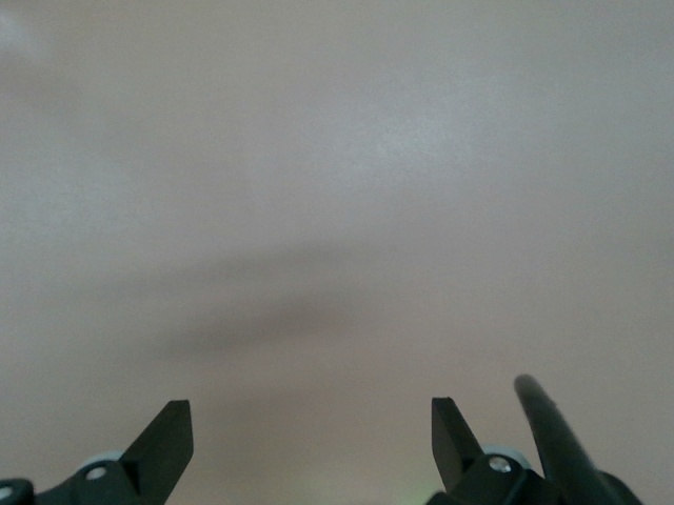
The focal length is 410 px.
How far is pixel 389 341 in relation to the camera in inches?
25.46

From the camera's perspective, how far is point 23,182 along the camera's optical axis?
0.616 meters

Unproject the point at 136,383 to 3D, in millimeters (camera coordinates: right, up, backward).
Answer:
(-332, -212, -661)

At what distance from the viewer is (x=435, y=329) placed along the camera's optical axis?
64.3 centimetres

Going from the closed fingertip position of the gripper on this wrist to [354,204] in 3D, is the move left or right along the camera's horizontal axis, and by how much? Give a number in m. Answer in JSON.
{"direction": "right", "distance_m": 0.033}

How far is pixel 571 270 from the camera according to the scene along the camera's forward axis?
626 millimetres

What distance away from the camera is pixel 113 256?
0.631m

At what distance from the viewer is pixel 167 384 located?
0.661 metres

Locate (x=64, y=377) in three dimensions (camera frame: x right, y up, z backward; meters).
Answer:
(-0.449, -0.201, -0.659)

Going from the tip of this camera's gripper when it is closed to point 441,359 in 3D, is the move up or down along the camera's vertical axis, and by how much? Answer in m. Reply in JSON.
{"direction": "down", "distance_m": 0.108}

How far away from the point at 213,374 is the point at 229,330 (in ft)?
0.258

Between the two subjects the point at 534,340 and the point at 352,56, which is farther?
the point at 534,340

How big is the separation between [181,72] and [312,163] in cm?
23.2

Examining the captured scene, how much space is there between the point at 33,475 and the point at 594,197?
3.337 ft

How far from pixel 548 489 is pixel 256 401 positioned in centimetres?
61.9

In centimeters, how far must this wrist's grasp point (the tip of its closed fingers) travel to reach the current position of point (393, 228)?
47.6

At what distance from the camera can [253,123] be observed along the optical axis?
0.600 meters

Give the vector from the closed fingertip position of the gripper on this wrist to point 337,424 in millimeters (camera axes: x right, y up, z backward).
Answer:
(7, -221, -504)

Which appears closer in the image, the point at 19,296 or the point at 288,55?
the point at 288,55

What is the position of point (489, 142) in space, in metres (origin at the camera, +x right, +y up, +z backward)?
(0.221, 0.165, -0.600)

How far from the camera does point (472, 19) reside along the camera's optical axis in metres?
0.575

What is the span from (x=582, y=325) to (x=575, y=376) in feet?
0.278

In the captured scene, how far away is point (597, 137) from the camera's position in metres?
0.596

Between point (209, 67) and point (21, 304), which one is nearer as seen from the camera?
point (209, 67)

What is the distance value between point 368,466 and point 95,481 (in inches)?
26.05
